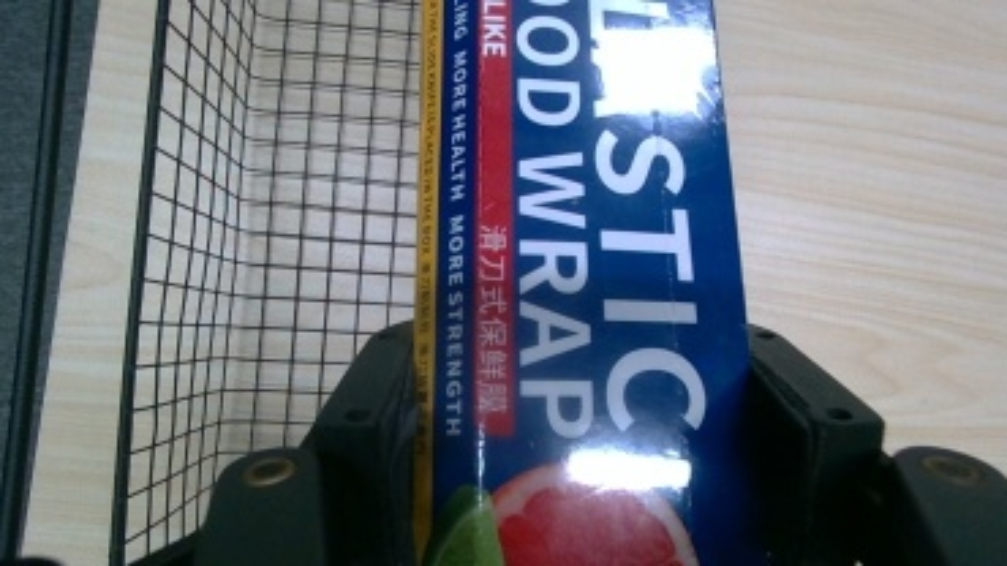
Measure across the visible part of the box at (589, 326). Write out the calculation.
Physical size ≈ 4.9 cm
Edge pixels: (417, 326), (744, 326)
Apparent size = 744 − 417 = 327 px
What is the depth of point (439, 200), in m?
0.09
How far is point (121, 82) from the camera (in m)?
0.24
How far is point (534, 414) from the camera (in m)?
0.08
